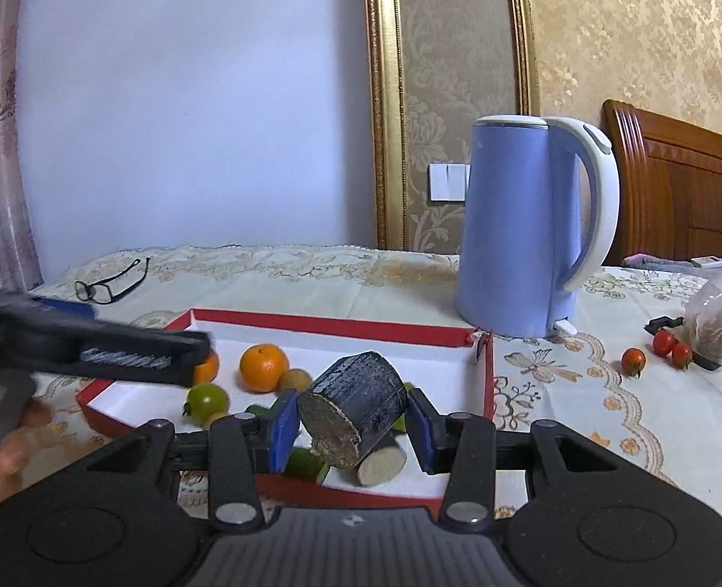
The spot at (244, 192) is how far from the camera (inches)? Round it. Tell me briefly.
The spot at (244, 192) sits 40 in from the camera.
What's the range from the camera to the spot at (583, 465) (inches)? Round it. Tell me briefly.
The range from the camera to the spot at (583, 465) is 3 in.
How far does the camera sit from the spot at (559, 357) (inches)? Round it. Tell me briefly.
The distance from the camera to the spot at (559, 357) is 14 in.
From the viewpoint of this shot, is the spot at (262, 294) under 10 in away?
No.
